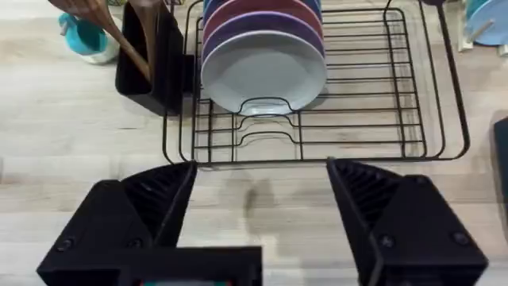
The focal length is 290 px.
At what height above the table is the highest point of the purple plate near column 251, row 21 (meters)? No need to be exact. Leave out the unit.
0.17

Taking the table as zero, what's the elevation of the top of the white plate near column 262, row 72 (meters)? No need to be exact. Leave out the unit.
0.15

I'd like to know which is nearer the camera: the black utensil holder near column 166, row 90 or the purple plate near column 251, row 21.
purple plate

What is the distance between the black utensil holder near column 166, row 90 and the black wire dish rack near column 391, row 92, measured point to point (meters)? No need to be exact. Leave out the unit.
0.36

